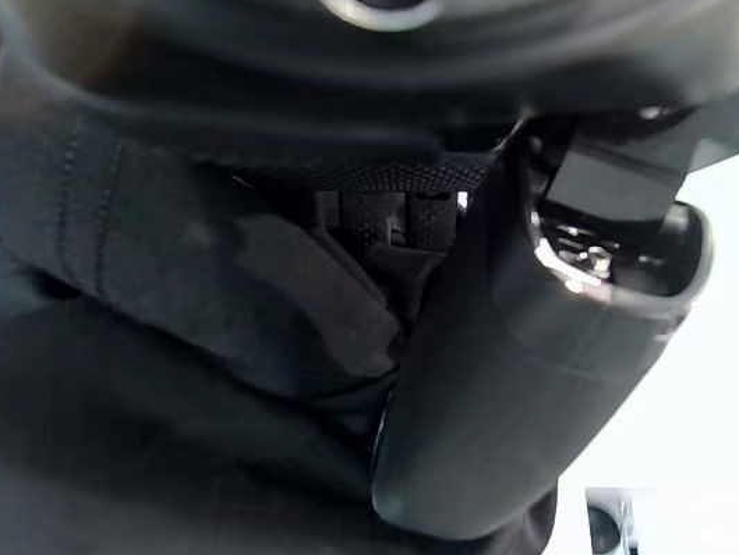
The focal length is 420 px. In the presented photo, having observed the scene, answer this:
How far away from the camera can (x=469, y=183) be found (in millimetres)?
96

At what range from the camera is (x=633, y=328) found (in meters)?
0.065

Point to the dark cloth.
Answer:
(152,452)

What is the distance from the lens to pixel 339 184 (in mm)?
90

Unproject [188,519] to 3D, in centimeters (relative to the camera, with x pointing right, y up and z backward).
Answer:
(-4.7, -6.4, -11.8)

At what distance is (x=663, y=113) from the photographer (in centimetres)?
6.1

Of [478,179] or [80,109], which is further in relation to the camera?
[478,179]

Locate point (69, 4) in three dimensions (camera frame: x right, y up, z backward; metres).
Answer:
(-0.036, 0.033, -0.054)

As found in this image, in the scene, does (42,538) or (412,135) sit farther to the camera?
(42,538)

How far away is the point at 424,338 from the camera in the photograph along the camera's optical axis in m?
0.093

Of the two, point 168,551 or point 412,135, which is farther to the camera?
point 168,551

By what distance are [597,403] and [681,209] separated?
0.039m

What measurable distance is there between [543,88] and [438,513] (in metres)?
0.099

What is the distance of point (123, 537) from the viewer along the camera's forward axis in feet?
0.385

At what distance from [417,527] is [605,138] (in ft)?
0.333

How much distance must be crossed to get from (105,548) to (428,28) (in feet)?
0.467

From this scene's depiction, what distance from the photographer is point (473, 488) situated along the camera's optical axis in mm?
101

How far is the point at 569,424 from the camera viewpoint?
82mm
